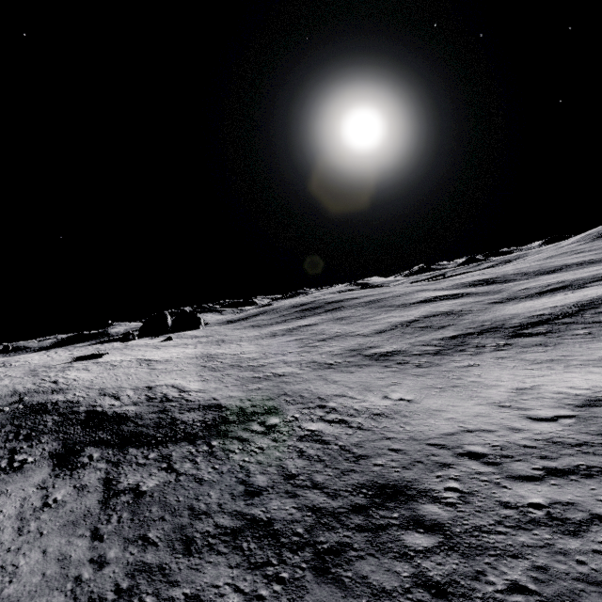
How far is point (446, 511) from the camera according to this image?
10.9 m

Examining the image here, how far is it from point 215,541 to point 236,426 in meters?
9.83

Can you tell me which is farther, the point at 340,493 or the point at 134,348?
the point at 134,348

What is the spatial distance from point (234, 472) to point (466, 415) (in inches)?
527

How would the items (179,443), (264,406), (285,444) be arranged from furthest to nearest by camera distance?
(264,406), (179,443), (285,444)

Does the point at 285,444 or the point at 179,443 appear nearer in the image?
the point at 285,444

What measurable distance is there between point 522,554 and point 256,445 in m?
13.8

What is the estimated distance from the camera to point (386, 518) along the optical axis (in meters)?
11.3

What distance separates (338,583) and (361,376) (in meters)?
18.7

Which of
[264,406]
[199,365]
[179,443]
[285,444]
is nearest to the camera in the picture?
[285,444]

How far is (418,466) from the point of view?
13742mm

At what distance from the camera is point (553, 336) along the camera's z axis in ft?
88.4

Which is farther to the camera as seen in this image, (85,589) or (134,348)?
(134,348)

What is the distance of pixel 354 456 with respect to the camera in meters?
15.6

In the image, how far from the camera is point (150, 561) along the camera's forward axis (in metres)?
11.9

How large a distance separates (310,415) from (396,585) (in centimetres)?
1287

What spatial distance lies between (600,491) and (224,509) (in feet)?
47.7

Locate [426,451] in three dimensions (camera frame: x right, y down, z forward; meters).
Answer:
(6.10, 7.33, 14.62)

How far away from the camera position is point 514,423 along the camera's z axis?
1526cm

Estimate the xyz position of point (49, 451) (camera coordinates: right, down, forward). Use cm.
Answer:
(-1821, 1086, 2178)

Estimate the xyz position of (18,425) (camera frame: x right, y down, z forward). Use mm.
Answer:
(-23726, 10462, 25266)

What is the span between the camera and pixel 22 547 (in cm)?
1382

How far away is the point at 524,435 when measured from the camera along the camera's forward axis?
14156 mm
